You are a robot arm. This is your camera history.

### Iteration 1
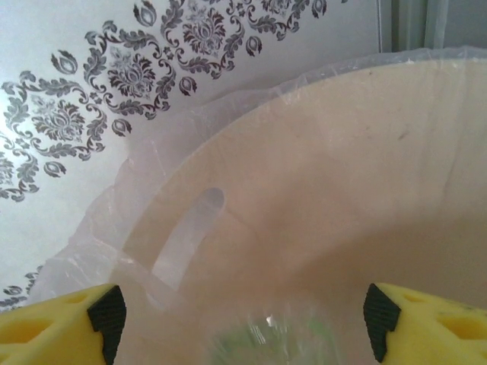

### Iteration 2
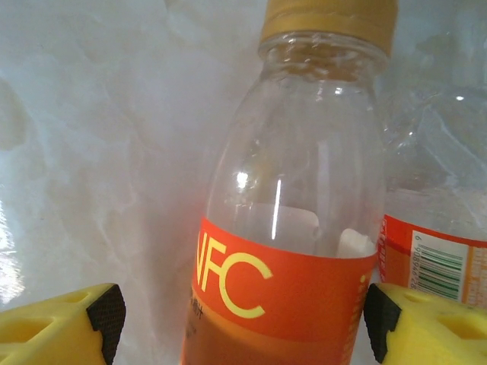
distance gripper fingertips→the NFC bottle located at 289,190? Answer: My estimate: 4.0 cm.
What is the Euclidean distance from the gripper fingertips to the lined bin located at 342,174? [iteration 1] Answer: I'd put it at 16.2 cm.
